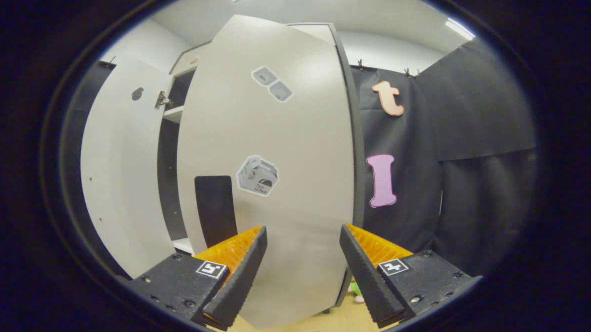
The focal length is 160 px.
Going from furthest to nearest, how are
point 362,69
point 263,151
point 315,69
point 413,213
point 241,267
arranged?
point 362,69 → point 413,213 → point 315,69 → point 263,151 → point 241,267

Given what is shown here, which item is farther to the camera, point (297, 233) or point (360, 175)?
point (360, 175)

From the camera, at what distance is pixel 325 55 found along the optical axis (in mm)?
259

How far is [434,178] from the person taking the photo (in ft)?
2.22

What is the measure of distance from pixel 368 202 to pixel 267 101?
715mm

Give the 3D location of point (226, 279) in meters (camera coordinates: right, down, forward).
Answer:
(-0.040, 0.073, 0.062)

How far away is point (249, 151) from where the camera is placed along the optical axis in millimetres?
219

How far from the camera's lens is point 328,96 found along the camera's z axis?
0.833ft

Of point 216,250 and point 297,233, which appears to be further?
point 297,233

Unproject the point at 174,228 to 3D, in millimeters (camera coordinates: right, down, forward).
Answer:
(-375, 219, 350)

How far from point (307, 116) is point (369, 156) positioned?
600 millimetres

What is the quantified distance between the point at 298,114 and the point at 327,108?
0.05 m

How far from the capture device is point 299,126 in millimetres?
240

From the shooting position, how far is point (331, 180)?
250 millimetres

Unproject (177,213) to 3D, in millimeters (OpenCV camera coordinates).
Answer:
(-375, 170, 384)

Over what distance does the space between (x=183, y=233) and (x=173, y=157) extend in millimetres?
282

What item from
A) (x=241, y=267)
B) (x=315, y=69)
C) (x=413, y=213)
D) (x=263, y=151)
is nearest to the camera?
(x=241, y=267)

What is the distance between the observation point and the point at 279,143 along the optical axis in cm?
23.2

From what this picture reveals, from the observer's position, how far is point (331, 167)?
0.25 m

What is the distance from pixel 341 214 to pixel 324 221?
0.104ft

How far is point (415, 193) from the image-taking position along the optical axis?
0.70 meters

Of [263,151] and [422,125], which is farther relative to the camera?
[422,125]

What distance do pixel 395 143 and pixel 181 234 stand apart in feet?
3.42
